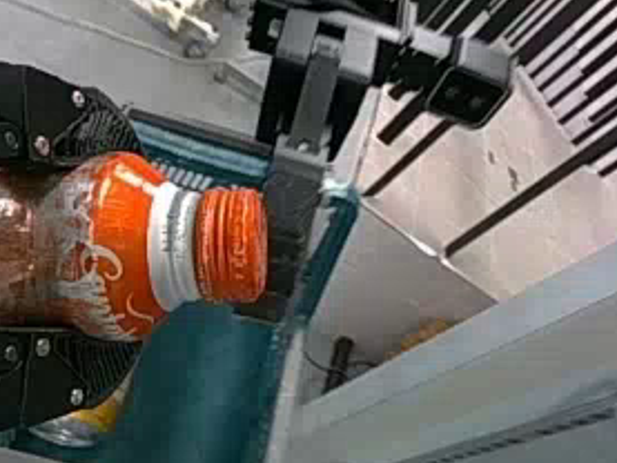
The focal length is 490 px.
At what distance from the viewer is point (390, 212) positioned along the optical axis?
1.292 m

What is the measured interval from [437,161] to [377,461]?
1311 mm

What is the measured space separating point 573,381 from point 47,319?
1.059 ft

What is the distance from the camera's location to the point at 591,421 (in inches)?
13.51

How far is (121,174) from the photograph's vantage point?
0.426 feet

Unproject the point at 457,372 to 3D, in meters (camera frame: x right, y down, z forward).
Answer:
(0.108, 0.102, 0.350)

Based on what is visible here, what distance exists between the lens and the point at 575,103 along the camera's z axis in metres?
3.370

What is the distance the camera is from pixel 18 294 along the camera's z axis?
128 millimetres

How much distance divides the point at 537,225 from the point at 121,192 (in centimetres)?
187.8

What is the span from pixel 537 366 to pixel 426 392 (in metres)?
0.087

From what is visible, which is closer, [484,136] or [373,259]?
[373,259]

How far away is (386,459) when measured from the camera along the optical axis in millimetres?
458

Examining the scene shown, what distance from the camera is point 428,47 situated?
0.998 feet

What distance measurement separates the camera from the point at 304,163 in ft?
0.770

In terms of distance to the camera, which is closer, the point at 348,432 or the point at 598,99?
the point at 348,432

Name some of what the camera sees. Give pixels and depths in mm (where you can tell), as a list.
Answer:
- orange-capped bottle (76, 245): 123 mm
- basket (214, 406)

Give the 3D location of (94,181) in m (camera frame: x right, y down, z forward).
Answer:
(-0.057, -0.013, 0.126)
